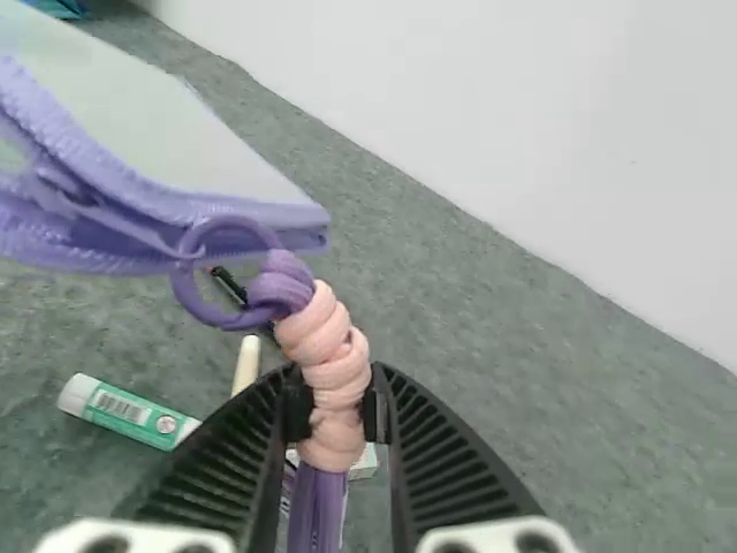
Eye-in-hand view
How much more depth does the spot at pixel (415, 229) have than the spot at pixel (154, 294)? Answer in a sentence.
The spot at pixel (415, 229) sits 15.6 cm further back.
I need to know which is nearer the camera, the spot at pixel (612, 345) or the spot at pixel (250, 521). Answer in a sentence.
The spot at pixel (250, 521) is nearer.
The spot at pixel (612, 345) from the spot at pixel (154, 294), distance? Tell me briefly.
Around 39.2 cm.
what is distance of the spot at pixel (668, 130) to the camera
Tell me briefly.
Maybe 44.7 cm.
